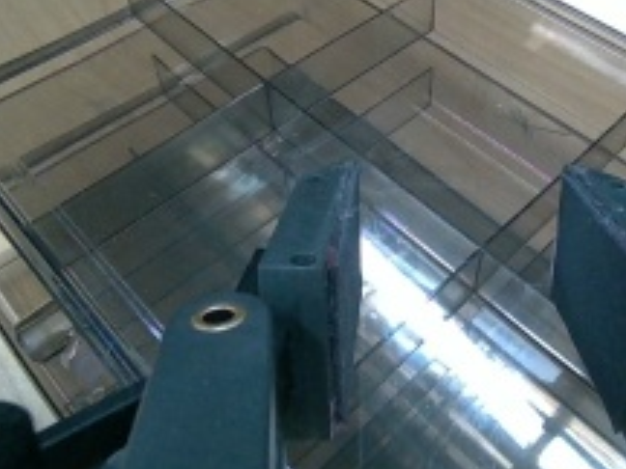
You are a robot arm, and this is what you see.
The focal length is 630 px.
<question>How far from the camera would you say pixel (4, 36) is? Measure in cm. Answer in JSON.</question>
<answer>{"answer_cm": 19.6}</answer>
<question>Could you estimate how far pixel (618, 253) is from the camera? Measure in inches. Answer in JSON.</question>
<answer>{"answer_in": 3.0}</answer>
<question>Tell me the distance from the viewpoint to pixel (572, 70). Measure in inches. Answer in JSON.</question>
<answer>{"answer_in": 6.4}</answer>
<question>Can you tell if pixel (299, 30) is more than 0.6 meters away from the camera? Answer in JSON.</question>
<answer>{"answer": false}</answer>
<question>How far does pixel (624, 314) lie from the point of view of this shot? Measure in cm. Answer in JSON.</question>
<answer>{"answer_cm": 7.5}</answer>
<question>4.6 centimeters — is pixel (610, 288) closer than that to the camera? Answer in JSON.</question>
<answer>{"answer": false}</answer>
